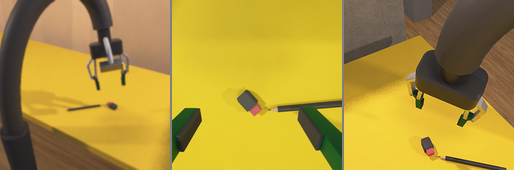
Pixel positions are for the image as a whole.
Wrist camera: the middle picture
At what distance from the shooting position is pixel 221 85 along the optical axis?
0.696 ft

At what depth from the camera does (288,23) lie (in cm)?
18.4

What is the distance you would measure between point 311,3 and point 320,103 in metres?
0.14

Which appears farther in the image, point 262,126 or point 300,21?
point 262,126

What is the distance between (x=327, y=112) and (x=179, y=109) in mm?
259

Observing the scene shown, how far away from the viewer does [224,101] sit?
0.22 metres

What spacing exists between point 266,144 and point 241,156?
2.16 inches

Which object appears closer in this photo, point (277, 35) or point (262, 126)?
point (277, 35)

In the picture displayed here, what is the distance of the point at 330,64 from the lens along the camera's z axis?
18.6cm

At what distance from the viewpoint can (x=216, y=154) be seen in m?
0.23

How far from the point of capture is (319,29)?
0.18 metres

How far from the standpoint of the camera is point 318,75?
7.51 inches

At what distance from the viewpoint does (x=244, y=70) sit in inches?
7.99

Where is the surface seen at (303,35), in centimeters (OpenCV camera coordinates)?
(6.7, -7.1, 18.4)

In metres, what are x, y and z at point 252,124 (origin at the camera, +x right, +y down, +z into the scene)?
(-0.009, 0.069, 0.217)

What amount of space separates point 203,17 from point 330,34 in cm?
19.4
